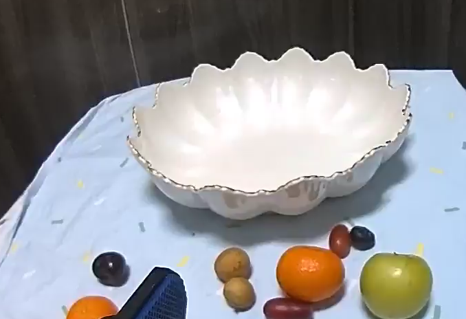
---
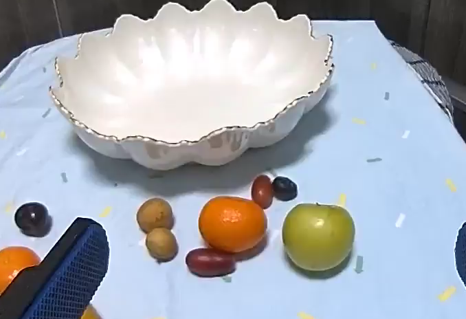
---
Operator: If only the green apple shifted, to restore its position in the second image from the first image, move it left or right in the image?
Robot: left
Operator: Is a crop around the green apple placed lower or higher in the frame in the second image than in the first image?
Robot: higher
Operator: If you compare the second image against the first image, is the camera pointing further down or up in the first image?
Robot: up
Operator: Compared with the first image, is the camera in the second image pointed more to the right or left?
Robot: right
